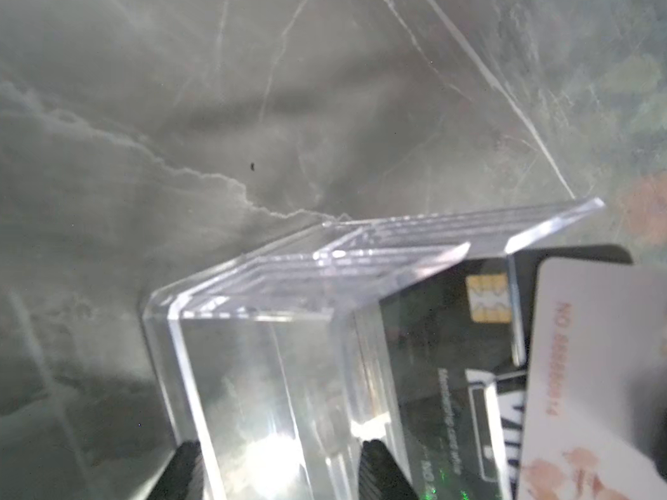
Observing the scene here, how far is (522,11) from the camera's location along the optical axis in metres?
0.22

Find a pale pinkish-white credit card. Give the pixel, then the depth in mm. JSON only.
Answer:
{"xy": [621, 398], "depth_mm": 94}

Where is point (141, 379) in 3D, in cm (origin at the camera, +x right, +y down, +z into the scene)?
(-4.7, 2.9, 10.0)

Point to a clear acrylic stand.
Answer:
(264,365)

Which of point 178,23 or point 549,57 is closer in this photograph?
point 178,23

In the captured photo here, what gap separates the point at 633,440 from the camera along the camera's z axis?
0.313 ft

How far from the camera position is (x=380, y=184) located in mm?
151

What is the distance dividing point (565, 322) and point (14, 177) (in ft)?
0.39

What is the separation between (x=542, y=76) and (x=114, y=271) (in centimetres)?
23.2

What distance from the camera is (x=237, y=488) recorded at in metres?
0.12

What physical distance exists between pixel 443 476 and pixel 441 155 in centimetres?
10.7

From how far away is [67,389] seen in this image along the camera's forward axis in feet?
0.29

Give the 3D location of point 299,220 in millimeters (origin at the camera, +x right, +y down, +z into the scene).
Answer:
(-11, -9, 129)

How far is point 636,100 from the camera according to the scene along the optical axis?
0.33m

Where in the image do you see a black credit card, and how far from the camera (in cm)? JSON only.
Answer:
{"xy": [442, 365], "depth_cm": 11.7}

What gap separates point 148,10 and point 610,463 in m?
0.14

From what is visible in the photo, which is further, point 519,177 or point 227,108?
point 519,177

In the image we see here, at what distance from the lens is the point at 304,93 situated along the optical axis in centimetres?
12.8

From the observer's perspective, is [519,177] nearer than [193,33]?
No

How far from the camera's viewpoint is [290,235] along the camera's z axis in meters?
0.13
